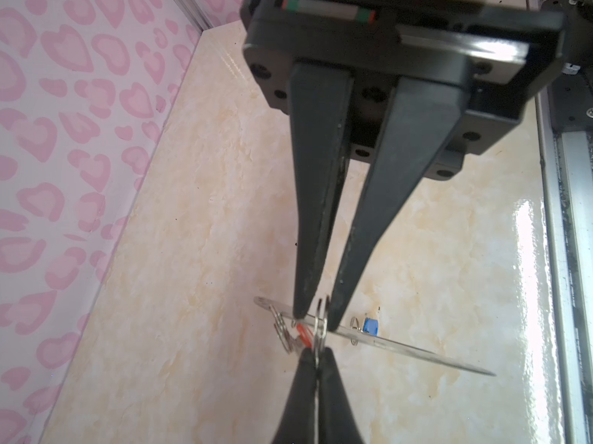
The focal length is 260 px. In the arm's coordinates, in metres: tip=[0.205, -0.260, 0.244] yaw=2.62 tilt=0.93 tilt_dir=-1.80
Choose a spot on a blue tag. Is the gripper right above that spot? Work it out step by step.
Blue tag: pixel (371, 326)
Spot straight below the gripper: (386, 342)
Gap right in the image ≈ -0.016 m
Gap up in the image ≈ 0.015 m
Image right, in the arm's axes = (cos(yaw), sin(yaw)) = (cos(2.62), sin(2.62)) = (-0.867, 0.498)
Image up, in the arm's axes = (-sin(yaw), cos(yaw)) = (-0.498, -0.867)
Move = gap right · image right + gap up · image up = -0.016 · (-0.867, 0.498) + 0.015 · (-0.498, -0.867) = (0.006, -0.021) m
New position = tip + move = (0.205, -0.260) + (0.006, -0.021) = (0.211, -0.281) m
Distance to move = √(0.006² + (-0.021)²) = 0.022 m
Lined up (within 0.02 m)? 0.022 ≥ 0.02, so no
